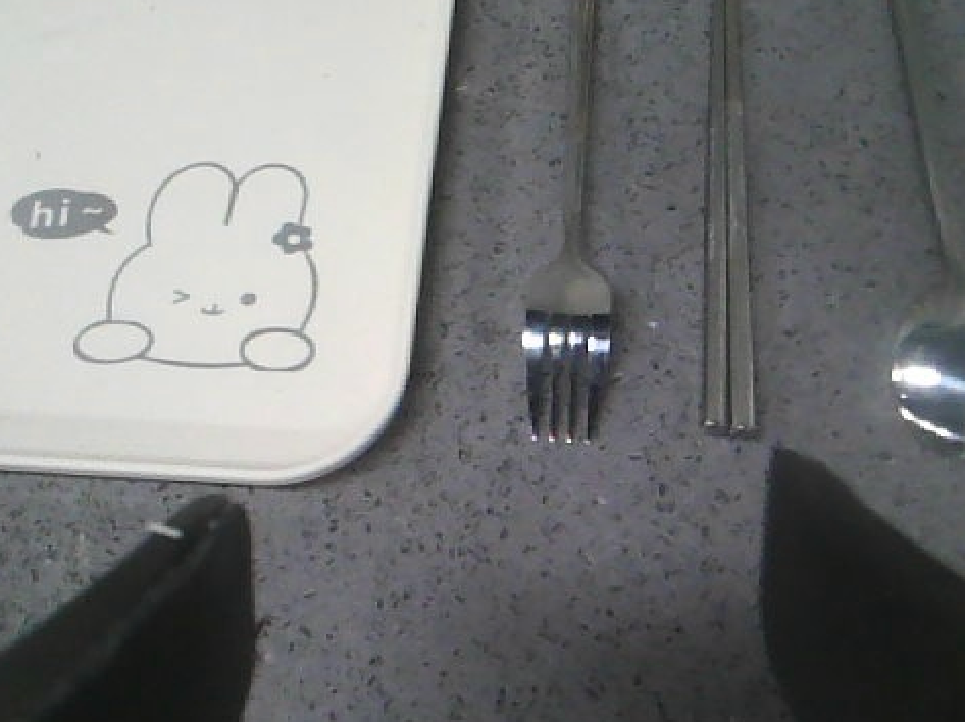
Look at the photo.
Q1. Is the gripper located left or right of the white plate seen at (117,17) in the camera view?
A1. Right.

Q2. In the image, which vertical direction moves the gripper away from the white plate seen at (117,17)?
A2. Down.

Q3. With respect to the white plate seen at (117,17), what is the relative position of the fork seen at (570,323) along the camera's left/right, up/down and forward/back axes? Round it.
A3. Right 15 centimeters, then down 10 centimeters, then back 6 centimeters.

